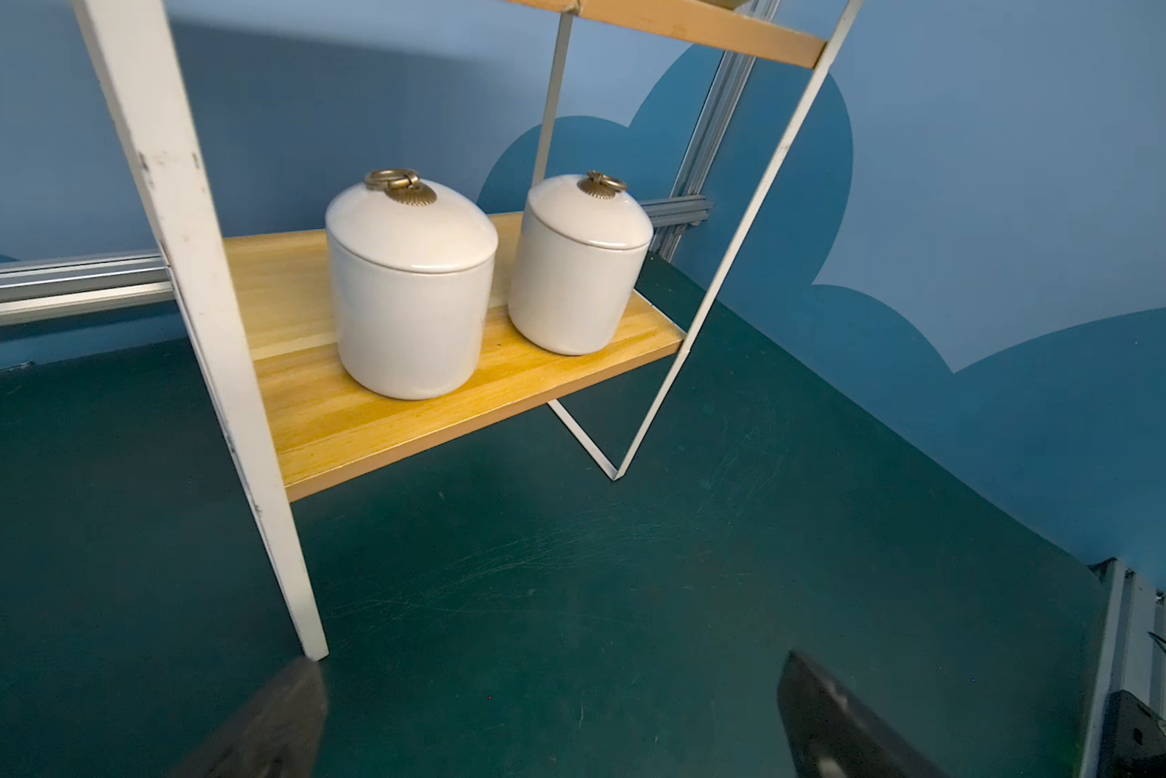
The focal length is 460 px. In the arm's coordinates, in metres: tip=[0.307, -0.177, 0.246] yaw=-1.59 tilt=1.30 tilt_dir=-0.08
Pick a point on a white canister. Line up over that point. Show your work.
White canister: pixel (413, 242)
Going straight down, the gripper lands: below the image
Error right in the image ≈ -0.058 m
Error up in the image ≈ 0.141 m
Image right, in the arm's axes = (cos(yaw), sin(yaw)) = (cos(-1.59), sin(-1.59)) = (-0.019, -1.000)
Image up, in the arm's axes = (-sin(yaw), cos(yaw)) = (1.000, -0.019)
Move = error right · image right + error up · image up = -0.058 · (-0.019, -1.000) + 0.141 · (1.000, -0.019) = (0.142, 0.055) m
Target = tip + move = (0.307, -0.177) + (0.142, 0.055) = (0.449, -0.122) m
Distance to move = √(0.142² + 0.055²) = 0.152 m
Lined up before moving (within 0.02 m)? 0.152 ≥ 0.02, so no
